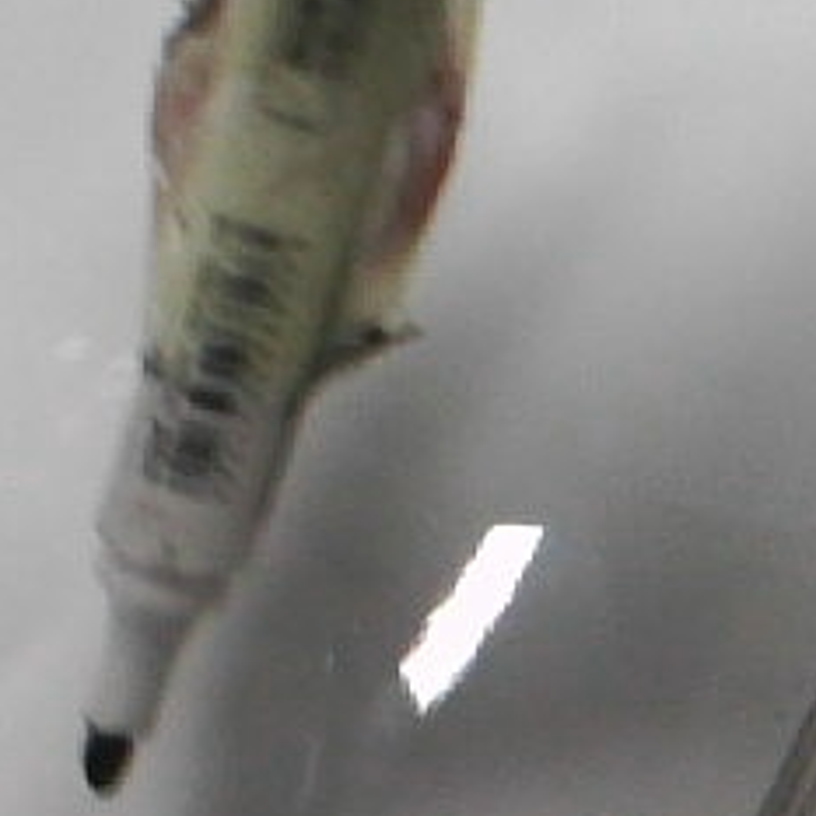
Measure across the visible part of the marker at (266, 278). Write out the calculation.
True span ≈ 2.7 cm
Endpoints: (152, 245), (407, 320)
Span in pixels = √((407 − 152)² + (320 − 245)²) = 266 px
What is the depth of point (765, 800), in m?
0.24
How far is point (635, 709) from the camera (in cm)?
23.4
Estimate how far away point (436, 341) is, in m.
0.25
